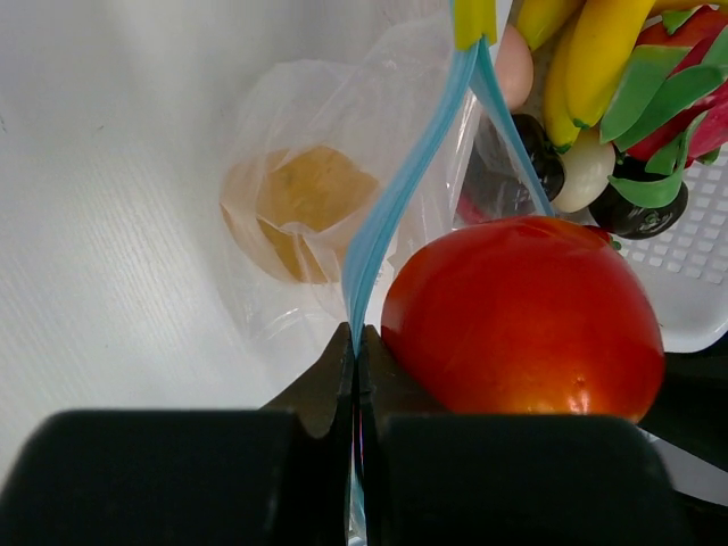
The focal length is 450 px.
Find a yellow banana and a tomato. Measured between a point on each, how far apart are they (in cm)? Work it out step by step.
Yellow banana: at (607, 29), depth: about 24.3 cm
Tomato: at (516, 315), depth: about 10.2 cm
Offset across the image: about 17.7 cm
Depth offset = 24.3 - 10.2 = 14.1 cm
Distance = sqrt(offset across the image^2 + depth offset^2) = sqrt(17.7^2 + 14.1^2) = 22.6 cm
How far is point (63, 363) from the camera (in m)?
0.28
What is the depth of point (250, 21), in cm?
25.7
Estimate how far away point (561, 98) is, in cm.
26.8
